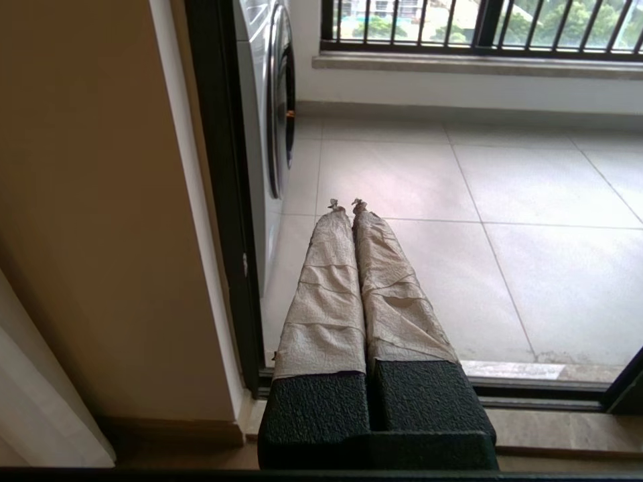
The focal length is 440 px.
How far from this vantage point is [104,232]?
453 millimetres

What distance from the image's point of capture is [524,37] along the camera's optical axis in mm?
2184

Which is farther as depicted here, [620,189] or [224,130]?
[620,189]

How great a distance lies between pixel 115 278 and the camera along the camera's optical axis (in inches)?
19.46

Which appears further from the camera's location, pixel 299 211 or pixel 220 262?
pixel 299 211

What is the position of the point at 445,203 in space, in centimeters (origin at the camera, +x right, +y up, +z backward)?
(47.5, 14.2, -167.9)

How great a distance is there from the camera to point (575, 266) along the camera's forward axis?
144.1 centimetres

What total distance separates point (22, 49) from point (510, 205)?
1.639m

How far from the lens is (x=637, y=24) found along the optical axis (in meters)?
2.126

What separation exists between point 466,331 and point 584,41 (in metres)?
1.771

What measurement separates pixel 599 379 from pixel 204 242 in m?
1.055

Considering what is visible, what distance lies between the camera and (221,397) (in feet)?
2.298

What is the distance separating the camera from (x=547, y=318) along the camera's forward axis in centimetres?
128.2

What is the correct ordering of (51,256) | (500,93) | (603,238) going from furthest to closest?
(500,93)
(603,238)
(51,256)

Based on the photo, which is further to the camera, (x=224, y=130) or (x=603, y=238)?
(x=603, y=238)

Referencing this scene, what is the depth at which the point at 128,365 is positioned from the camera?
0.593 meters

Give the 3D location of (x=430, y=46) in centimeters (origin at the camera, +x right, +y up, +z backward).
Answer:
(56.1, 100.3, -226.1)

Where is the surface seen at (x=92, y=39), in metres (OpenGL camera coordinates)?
(-0.180, 0.159, -0.340)

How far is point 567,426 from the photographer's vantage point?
97.9 cm

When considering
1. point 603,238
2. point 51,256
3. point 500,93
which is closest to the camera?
point 51,256

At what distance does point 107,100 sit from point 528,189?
1.697 meters

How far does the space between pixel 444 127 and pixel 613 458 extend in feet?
5.012

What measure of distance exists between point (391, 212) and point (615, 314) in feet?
2.535
